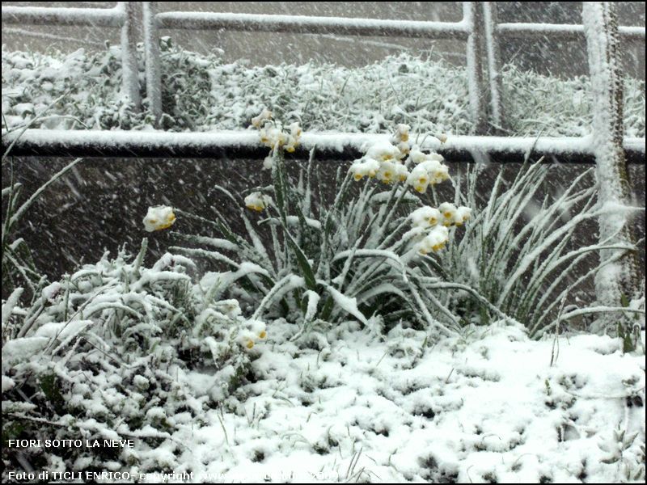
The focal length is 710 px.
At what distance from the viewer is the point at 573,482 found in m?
1.76

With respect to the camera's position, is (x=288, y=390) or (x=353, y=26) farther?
(x=353, y=26)

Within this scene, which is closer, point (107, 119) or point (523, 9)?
point (107, 119)

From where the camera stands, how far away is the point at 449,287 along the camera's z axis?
262 centimetres

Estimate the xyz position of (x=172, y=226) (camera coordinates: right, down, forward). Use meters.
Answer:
(-0.73, -0.08, 3.42)

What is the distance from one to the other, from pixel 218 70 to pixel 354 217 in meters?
1.70

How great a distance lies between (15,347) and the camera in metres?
1.87

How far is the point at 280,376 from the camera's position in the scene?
7.58 ft

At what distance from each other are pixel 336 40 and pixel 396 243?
4.18m

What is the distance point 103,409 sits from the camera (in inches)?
74.9

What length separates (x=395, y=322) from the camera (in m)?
2.78

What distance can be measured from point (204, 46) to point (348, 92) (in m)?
2.32

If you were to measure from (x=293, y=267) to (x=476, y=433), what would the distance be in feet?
3.41

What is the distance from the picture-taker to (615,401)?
2031 millimetres

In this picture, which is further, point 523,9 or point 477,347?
point 523,9

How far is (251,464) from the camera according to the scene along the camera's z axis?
185 cm

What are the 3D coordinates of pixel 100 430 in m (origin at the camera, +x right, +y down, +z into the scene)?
(-0.57, 0.48, 1.83)

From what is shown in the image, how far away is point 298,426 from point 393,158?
109 centimetres

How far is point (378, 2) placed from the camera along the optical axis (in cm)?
691

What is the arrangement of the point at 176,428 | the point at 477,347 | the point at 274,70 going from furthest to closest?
the point at 274,70
the point at 477,347
the point at 176,428

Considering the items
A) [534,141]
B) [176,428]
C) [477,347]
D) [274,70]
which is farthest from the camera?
[274,70]

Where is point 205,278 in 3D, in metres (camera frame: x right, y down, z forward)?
(-0.45, 0.14, 2.70)

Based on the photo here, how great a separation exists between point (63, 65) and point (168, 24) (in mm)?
686
